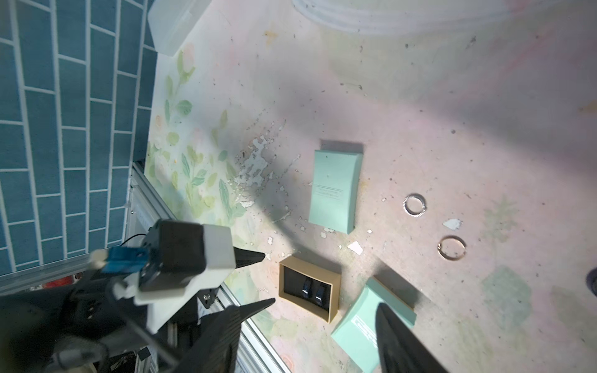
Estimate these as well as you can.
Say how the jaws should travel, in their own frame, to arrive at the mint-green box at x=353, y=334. 5.3 cm right, 13.3 cm down, 7.2 cm forward
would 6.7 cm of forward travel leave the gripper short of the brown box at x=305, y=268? yes
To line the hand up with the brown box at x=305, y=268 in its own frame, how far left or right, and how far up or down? 0.4 cm right, 10.9 cm down
